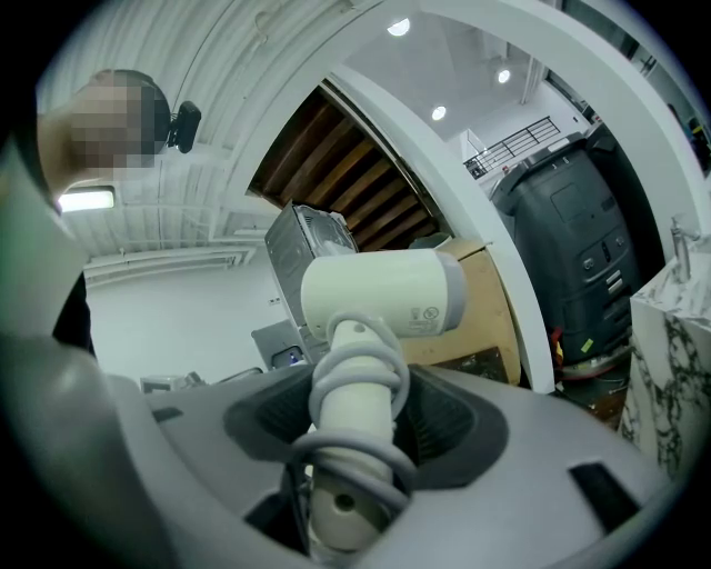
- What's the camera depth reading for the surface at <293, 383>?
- about 2.7 inches
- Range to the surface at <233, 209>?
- about 60.2 inches
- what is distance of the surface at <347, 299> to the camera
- about 4.0 inches
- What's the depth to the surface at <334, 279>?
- about 4.0 inches
